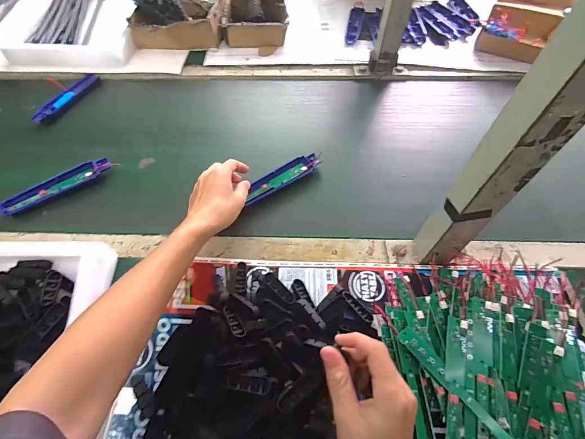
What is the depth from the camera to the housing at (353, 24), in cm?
84.5
